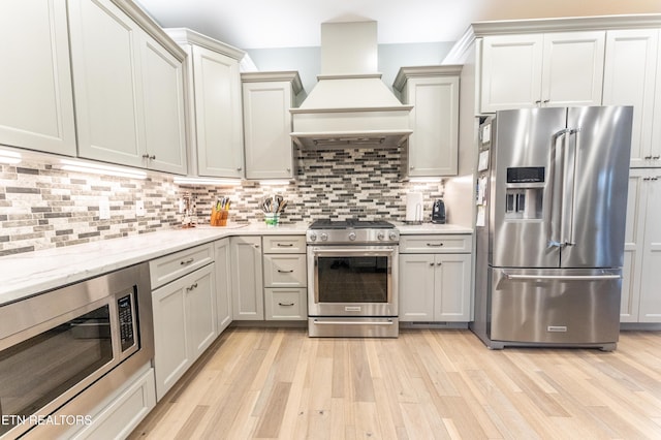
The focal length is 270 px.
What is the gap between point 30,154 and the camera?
1190 millimetres

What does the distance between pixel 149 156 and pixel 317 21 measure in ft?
6.31

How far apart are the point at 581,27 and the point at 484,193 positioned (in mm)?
1489

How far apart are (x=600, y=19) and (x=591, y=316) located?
2.27 meters

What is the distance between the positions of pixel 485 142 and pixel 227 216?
2494 millimetres

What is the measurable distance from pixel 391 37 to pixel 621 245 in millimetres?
2663

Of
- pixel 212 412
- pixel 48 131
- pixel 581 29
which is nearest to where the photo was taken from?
pixel 48 131

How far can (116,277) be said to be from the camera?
3.80 ft

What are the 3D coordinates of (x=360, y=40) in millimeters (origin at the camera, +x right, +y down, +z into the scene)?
(286, -1684, 2537)

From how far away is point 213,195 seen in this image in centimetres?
296

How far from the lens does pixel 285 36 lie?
2730 mm

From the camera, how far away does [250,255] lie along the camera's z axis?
2395 mm

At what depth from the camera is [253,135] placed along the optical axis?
2670 mm

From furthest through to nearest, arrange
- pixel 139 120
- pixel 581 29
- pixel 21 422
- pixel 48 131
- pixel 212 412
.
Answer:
pixel 581 29, pixel 139 120, pixel 212 412, pixel 48 131, pixel 21 422

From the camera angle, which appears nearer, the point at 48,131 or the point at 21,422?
the point at 21,422

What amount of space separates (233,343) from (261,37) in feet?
9.54

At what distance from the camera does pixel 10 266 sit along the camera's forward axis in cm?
107

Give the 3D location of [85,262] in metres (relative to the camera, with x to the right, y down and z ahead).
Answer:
(-1.03, 0.18, 1.13)

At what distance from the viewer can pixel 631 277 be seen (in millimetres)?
2230

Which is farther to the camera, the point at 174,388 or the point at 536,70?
the point at 536,70

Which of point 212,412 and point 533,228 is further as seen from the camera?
point 533,228

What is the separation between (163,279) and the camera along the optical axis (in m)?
1.47

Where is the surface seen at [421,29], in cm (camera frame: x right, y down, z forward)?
(90, -187, 265)
